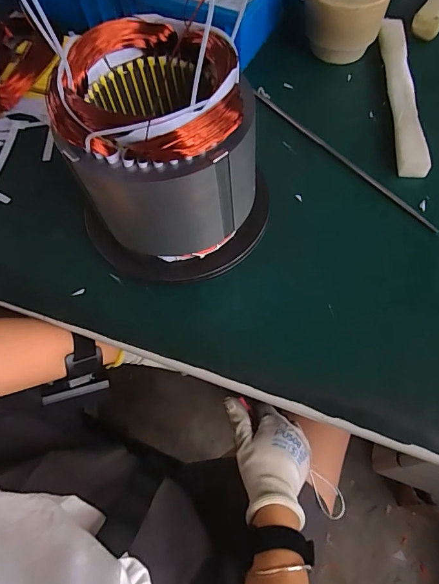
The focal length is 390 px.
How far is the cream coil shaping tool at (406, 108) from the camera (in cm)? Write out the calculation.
Opposite edges: (392, 19), (415, 179)
True size parallel to the image plane: about 21.7 cm
Size in the image = sqrt((415 - 392)^2 + (179 - 19)^2) = 162 px
Depth = focal length * true size / size in the image = 390 * 21.7 / 162 = 52.2 cm
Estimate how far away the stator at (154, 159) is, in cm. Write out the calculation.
Opposite edges: (154, 14), (154, 283)
True size parallel to the image plane: about 23.7 cm
Size in the image = 283 - 14 = 269 px
Depth = focal length * true size / size in the image = 390 * 23.7 / 269 = 34.4 cm
